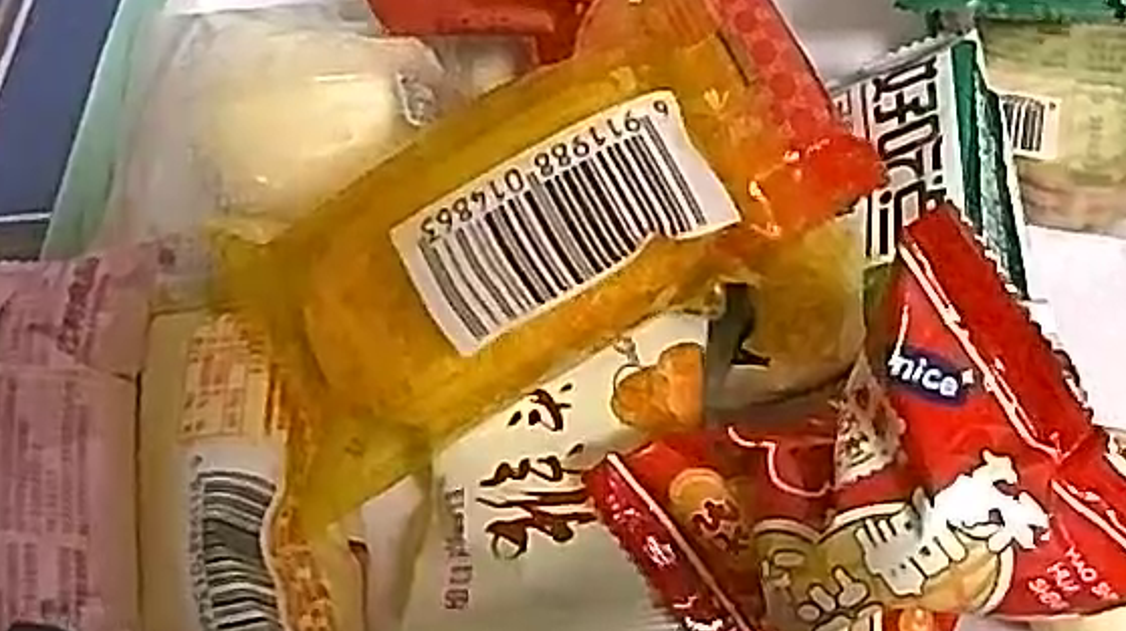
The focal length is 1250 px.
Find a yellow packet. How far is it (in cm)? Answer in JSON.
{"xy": [590, 192], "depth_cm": 19.0}
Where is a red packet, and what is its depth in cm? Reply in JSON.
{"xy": [1040, 511], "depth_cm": 16.7}
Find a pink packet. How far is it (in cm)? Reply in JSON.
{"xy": [7, 384], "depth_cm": 19.6}
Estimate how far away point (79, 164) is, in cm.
26.7
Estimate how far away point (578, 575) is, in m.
0.21
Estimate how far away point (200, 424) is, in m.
0.21
